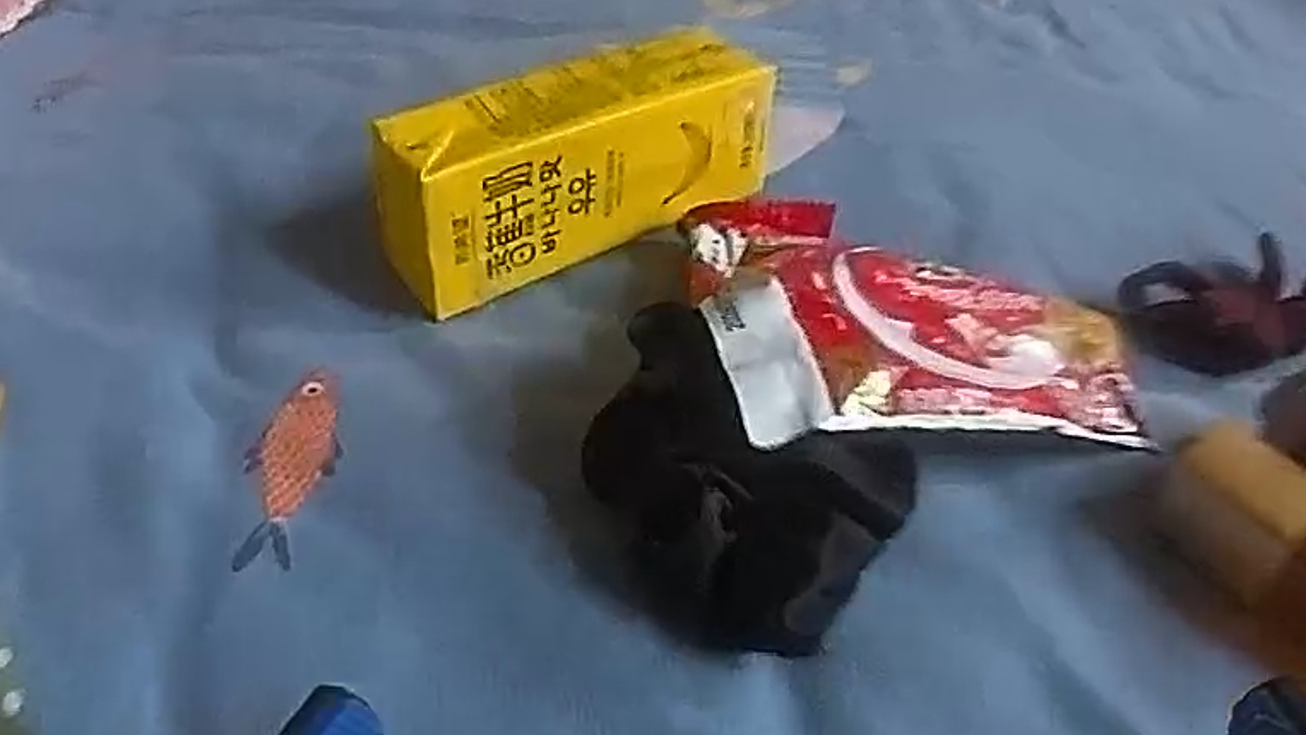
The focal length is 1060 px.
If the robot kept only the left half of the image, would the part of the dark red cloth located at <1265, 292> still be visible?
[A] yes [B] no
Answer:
B
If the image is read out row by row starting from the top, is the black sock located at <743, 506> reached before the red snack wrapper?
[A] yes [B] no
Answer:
B
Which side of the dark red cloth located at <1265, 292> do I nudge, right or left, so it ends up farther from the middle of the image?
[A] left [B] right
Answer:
A
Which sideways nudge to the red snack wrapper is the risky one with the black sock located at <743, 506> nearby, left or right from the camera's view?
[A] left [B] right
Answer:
A
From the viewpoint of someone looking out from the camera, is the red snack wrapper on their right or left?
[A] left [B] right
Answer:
B
